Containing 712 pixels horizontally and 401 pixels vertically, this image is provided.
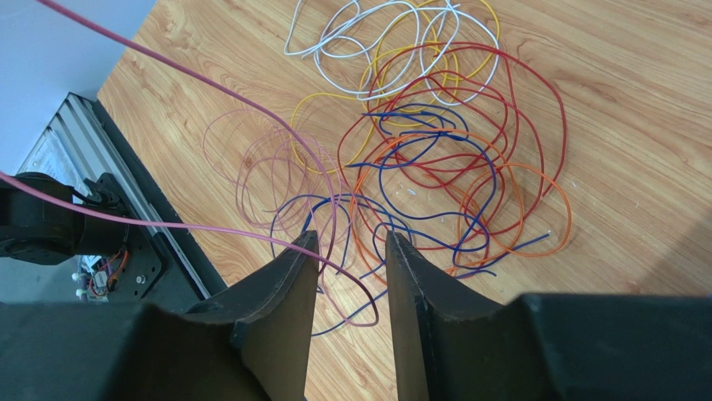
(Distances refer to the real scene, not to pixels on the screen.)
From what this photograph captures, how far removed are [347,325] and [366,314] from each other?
0.072ft

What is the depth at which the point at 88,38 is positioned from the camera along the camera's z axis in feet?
1.893

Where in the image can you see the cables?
[434,142]

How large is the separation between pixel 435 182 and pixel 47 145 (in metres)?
0.675

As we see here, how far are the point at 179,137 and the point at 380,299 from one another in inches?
13.55

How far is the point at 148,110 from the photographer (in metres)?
0.516

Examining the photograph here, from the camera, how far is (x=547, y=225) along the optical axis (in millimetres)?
277

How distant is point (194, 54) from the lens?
1.618ft

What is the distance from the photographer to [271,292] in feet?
0.282

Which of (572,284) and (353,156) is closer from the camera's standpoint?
(572,284)

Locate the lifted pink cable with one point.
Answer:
[255,102]

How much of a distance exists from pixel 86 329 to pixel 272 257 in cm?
35.6

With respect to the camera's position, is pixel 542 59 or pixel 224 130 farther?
pixel 224 130

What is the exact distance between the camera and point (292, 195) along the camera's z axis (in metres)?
0.383

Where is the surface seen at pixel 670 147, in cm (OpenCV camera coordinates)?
(22.7, -3.6, 25.2)

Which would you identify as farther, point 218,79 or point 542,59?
point 218,79

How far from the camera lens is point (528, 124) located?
0.295 meters

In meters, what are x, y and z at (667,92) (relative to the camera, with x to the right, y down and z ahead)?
(0.230, -0.077, 0.258)

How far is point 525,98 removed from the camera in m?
0.299
